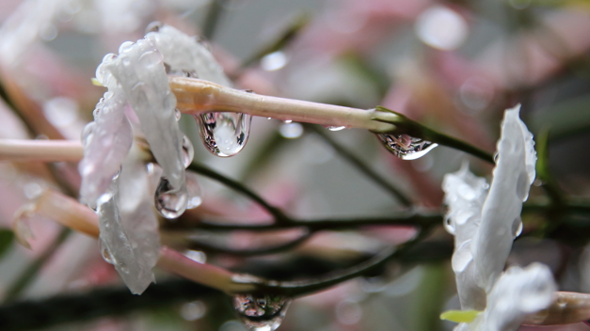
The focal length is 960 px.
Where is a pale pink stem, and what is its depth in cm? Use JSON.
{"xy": [167, 257], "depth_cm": 7.2}
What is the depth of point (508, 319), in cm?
5.9
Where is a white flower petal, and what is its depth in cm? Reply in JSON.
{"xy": [504, 198], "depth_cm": 6.1}
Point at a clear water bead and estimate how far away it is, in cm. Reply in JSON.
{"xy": [262, 310], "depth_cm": 7.5}
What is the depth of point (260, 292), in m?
0.07
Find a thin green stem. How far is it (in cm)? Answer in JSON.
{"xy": [362, 167], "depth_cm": 9.0}
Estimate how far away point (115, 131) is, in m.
0.06
